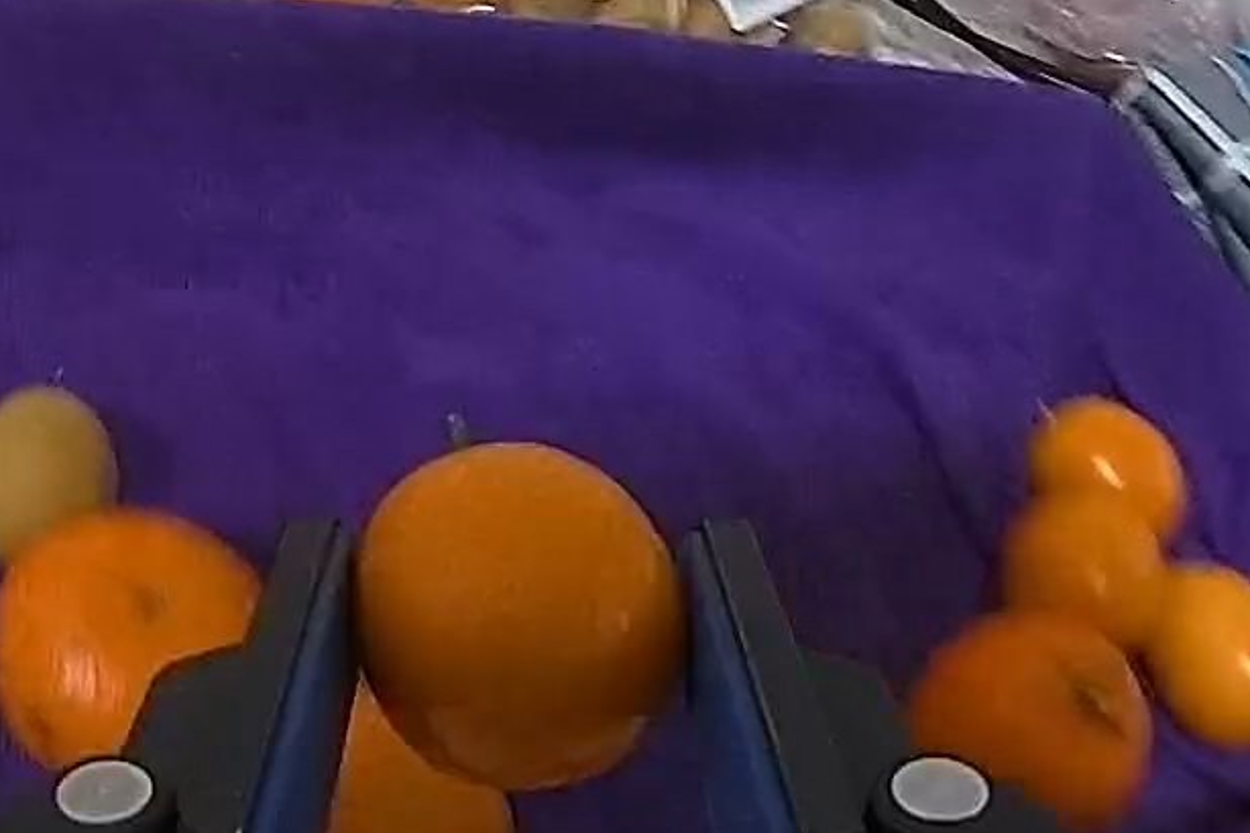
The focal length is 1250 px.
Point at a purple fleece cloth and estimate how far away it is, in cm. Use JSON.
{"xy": [292, 233], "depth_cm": 25.1}
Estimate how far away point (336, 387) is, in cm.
22.8
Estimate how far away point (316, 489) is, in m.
0.211
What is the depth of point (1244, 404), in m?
0.263
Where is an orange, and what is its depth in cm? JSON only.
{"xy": [518, 601], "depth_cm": 10.4}
